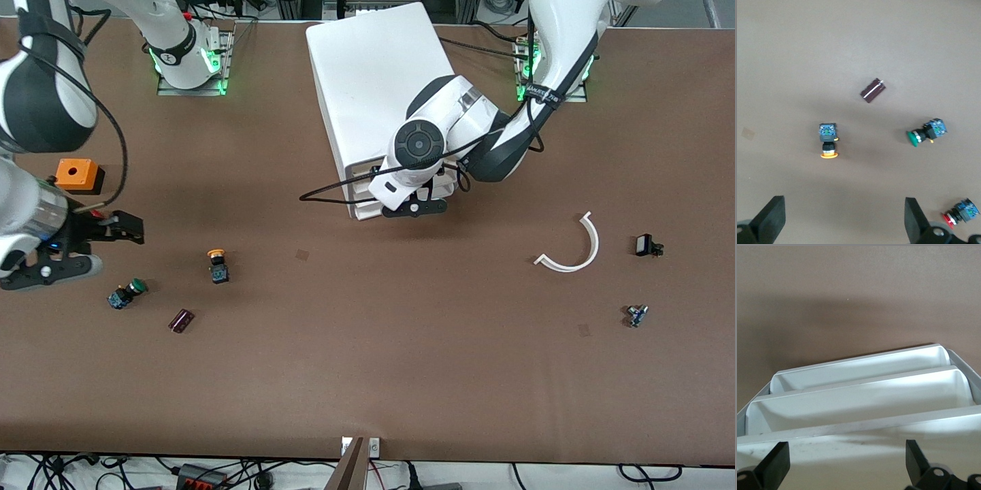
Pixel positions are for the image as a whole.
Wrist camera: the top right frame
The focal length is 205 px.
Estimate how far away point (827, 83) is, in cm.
46.0
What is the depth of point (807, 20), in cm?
43.6
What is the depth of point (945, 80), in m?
0.446
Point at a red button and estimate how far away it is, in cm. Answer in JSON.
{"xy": [960, 212], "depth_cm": 48.0}
